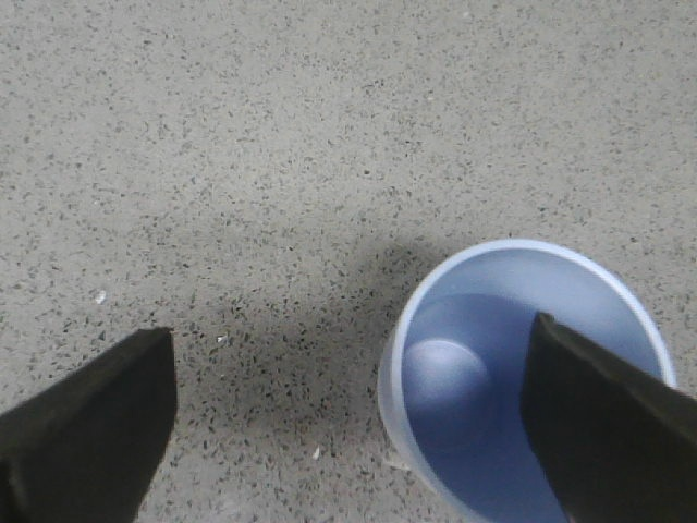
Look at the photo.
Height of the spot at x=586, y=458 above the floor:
6.2in.
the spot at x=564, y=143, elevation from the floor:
0.0in.
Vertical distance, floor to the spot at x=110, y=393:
6.4in.
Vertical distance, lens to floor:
9.8in.
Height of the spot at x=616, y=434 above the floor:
6.6in.
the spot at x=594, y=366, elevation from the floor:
6.5in.
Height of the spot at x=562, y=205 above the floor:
0.0in.
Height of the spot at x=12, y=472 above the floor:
7.1in.
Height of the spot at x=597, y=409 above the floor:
6.5in.
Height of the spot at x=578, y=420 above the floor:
6.2in.
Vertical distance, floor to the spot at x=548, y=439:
5.8in.
